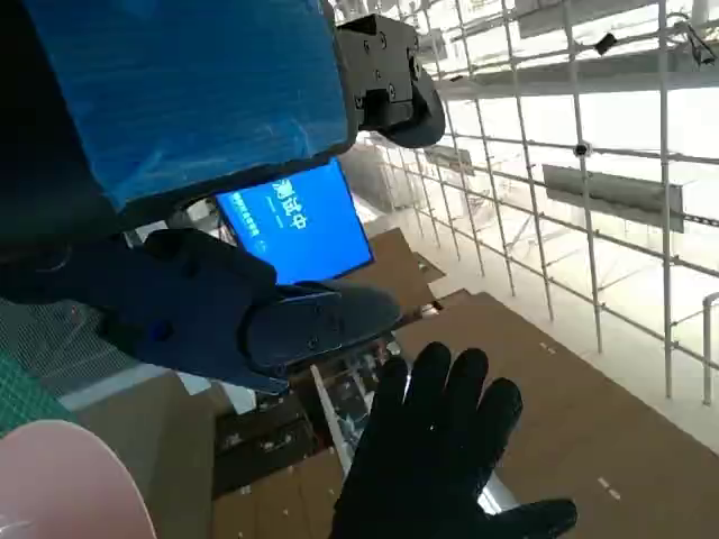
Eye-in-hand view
Q: Ranking the spot at (248, 465) and the spot at (319, 211) by distance from the camera, which comes out farther? Tell me briefly.
A: My answer is the spot at (248, 465).
Q: Guess how far the spot at (46, 378) is from the lens. Tell me briefly.
A: That's 1.21 meters.
Q: Distance from camera: which is greater, the spot at (127, 377) or the spot at (296, 439)? Tell me briefly.
A: Probably the spot at (296, 439).
